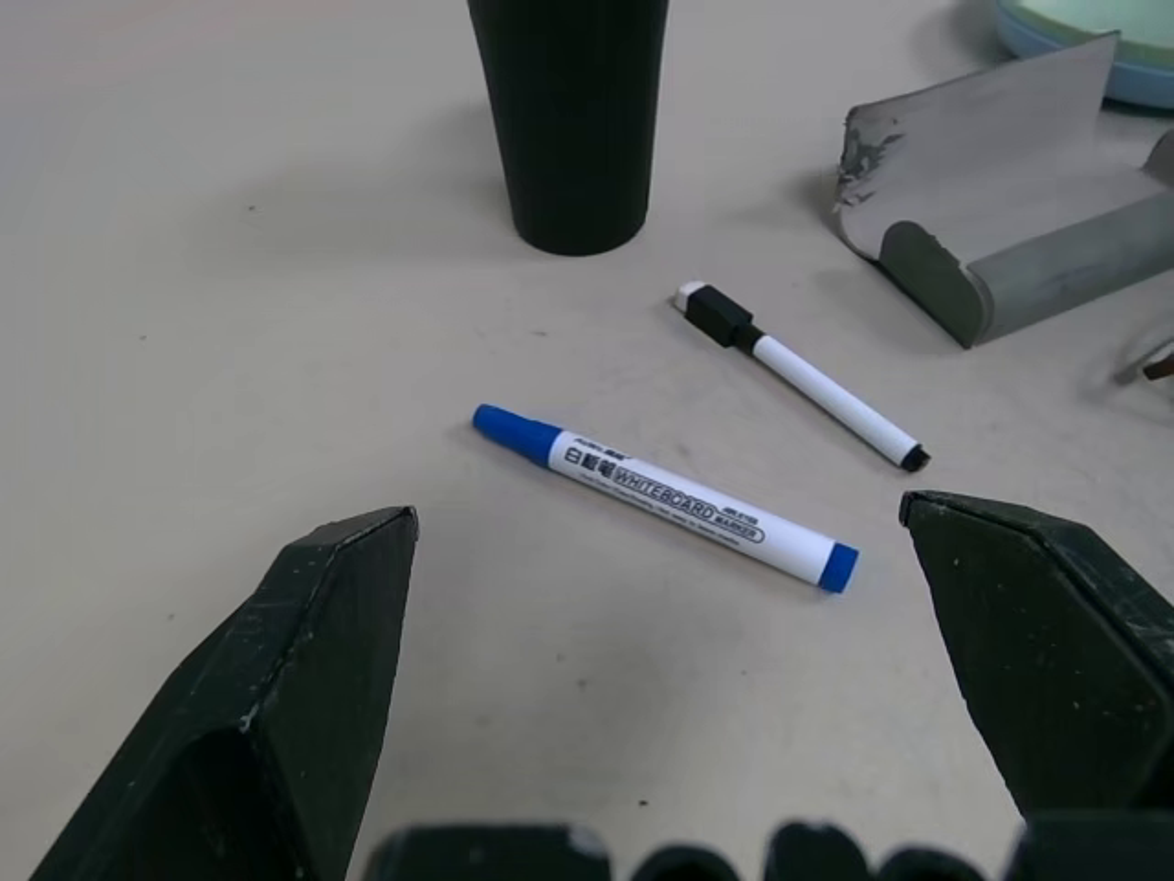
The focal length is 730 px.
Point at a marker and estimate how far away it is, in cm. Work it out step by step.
Location: (743, 527)
Endpoints: (476, 411), (849, 573)
Size in the image = √((849 − 476)² + (573 − 411)²) = 407 px
Real size ≈ 10.6 cm
Distance from the camera = focal length × real size ÷ size in the image = 730 × 10.6 ÷ 407 = 19.0 cm
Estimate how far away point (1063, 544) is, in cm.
7.5
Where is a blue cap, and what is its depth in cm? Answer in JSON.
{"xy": [523, 435], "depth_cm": 19.6}
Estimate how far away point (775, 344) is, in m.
0.212
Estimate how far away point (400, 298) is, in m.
0.241
